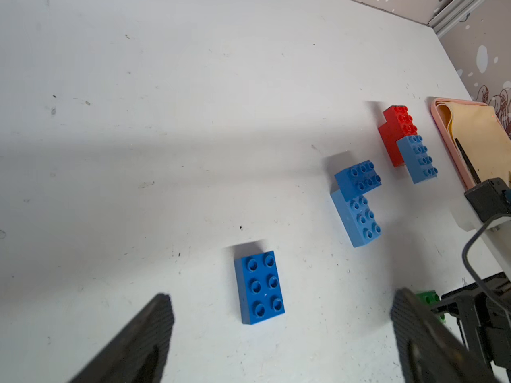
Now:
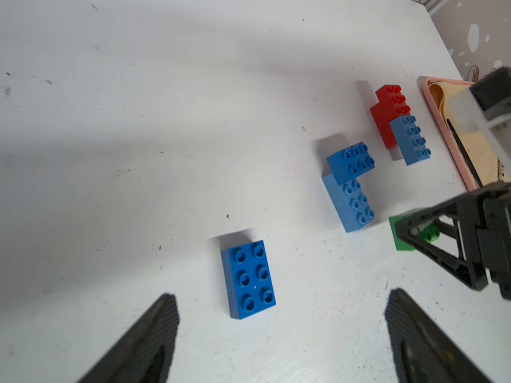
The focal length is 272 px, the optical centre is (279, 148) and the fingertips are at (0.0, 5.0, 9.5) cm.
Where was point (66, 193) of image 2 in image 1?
[98, 202]
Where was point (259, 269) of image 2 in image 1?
[270, 278]
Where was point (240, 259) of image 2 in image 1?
[252, 267]
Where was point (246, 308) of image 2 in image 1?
[257, 314]
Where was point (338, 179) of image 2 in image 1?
[346, 195]
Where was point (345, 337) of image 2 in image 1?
[352, 350]
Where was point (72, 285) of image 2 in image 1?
[102, 285]
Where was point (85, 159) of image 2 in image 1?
[116, 171]
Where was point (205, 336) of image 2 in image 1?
[218, 340]
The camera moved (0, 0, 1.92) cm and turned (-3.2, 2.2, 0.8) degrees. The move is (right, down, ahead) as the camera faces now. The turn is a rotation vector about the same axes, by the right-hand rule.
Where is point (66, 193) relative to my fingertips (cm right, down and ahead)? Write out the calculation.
In image 1: (98, 202)
Lens distortion: small
Corrected for the turn = (98, 202) rotated by (3.2, -2.2, -0.8) degrees = (85, 190)
Parallax in x = 85 - 66 = 19 px
Pixels from centre = 85 - 279 = -194 px
Depth = (focal length * move right - pixels from centre * move ahead) / parallax = (272 * 0 - (-194) * 1.92) / 19 = (0 - (-372.48)) / 19 = 372.48 / 19 = 19.6 cm
Right of the camera ~ -15.4 cm
Down from the camera ~ 3.0 cm
From the fingertips = (right, down, depth) - fingertips = (-15.4, 3.0, 19.6) - (0.0, 5.0, 9.5) = (-15.4, -2.0, 10.1) cm
Between the fingers? no
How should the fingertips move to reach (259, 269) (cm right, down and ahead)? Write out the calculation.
In image 1: (270, 278)
Lens distortion: small
Corrected for the turn = (270, 278) rotated by (3.2, -2.2, -0.8) degrees = (262, 260)
Parallax in y = 260 - 269 = -9 px, too small to triangulate
Depth by eye ~ 21.7 cm
Right of the camera ~ -1.6 cm
Down from the camera ~ 9.0 cm
From the fingertips = (right, down, depth) - fingertips = (-1.6, 9.0, 21.7) - (0.0, 5.0, 9.5) = (-1.6, 4.0, 12.2) cm
Between the fingers? no
